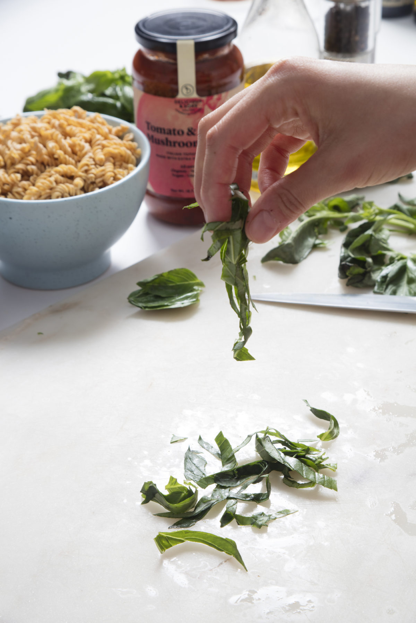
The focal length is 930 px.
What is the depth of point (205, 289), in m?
0.609
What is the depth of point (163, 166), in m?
0.655
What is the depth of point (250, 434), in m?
0.499
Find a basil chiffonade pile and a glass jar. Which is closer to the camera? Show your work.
Basil chiffonade pile: at (238, 482), depth ≈ 48.1 cm
Glass jar: at (181, 97), depth ≈ 62.2 cm
Compare the depths: 48.1 < 62.2
Answer: basil chiffonade pile
